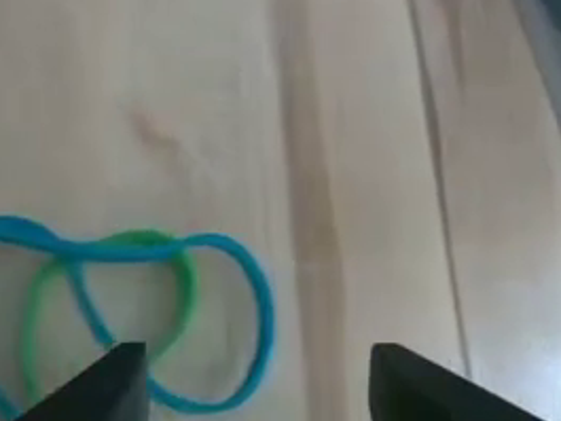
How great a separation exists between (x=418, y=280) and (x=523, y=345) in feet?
0.114

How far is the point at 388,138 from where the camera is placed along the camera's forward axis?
0.598 ft

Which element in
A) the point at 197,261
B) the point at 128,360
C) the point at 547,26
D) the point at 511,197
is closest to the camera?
the point at 128,360

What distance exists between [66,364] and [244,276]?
4.3 cm

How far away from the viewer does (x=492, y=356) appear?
0.175m

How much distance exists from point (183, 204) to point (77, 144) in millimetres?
26

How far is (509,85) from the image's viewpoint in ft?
0.690

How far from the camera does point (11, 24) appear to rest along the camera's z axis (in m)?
0.145

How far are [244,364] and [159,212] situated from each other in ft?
0.122

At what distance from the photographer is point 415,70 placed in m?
0.194

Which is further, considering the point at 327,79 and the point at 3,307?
the point at 327,79

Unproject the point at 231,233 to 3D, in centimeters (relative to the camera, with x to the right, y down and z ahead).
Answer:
(-1.1, 0.5, 15.3)

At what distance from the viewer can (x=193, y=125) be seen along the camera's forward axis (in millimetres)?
157

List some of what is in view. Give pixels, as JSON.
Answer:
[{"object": "blue rubber band", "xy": [85, 303]}]

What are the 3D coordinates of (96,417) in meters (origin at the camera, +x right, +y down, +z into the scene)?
(-0.020, 0.023, 0.073)

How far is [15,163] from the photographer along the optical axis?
0.135 meters

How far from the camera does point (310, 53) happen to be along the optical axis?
18.0 centimetres

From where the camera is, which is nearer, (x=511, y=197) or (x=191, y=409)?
(x=191, y=409)
